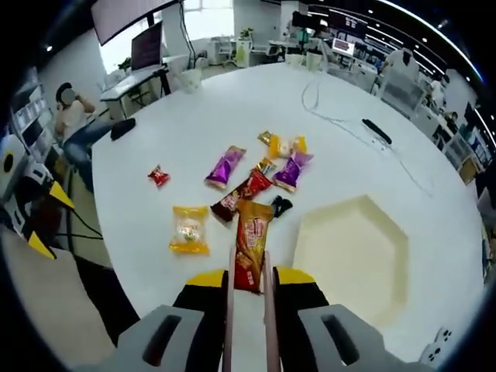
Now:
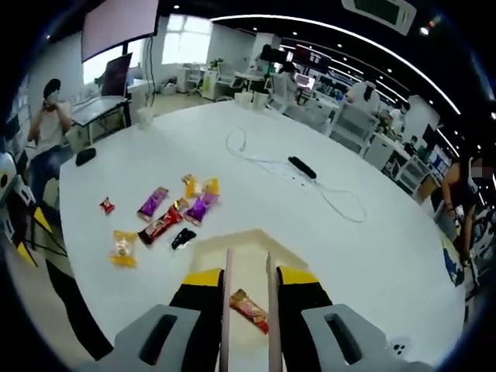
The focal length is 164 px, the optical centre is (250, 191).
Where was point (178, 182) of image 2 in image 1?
[254, 141]
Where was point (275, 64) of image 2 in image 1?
[308, 30]
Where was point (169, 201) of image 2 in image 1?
[248, 164]
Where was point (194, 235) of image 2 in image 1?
[289, 205]
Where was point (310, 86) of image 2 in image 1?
[350, 51]
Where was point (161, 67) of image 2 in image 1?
[188, 43]
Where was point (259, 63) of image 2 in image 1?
[291, 30]
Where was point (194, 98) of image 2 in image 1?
[229, 68]
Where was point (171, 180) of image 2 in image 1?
[244, 140]
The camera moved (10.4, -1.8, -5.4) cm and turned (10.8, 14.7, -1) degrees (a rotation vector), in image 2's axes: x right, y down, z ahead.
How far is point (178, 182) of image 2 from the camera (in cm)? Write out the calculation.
Same point in image 1: (254, 141)
Lens distortion: too large to triangulate
Estimated depth ≈ 38.0 cm
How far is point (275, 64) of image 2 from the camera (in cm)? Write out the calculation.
Same point in image 1: (308, 30)
Lens distortion: too large to triangulate
Estimated depth ≈ 294.7 cm
